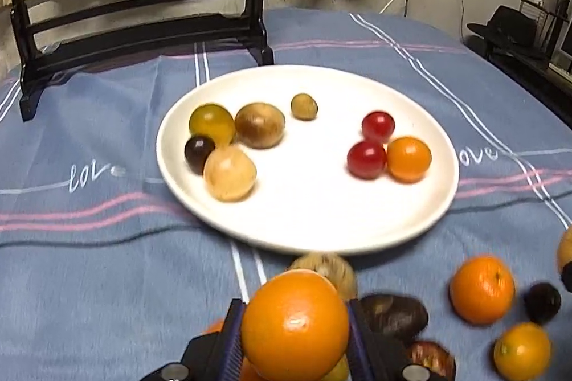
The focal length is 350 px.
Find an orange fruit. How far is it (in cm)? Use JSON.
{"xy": [294, 320], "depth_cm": 9.8}
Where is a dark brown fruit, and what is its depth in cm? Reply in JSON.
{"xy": [396, 315], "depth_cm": 17.6}
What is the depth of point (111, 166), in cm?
26.7
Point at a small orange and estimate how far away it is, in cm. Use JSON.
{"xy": [522, 349], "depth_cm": 16.5}
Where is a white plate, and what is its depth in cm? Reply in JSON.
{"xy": [304, 205], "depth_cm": 26.6}
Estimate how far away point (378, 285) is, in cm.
22.7
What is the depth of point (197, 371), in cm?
8.1
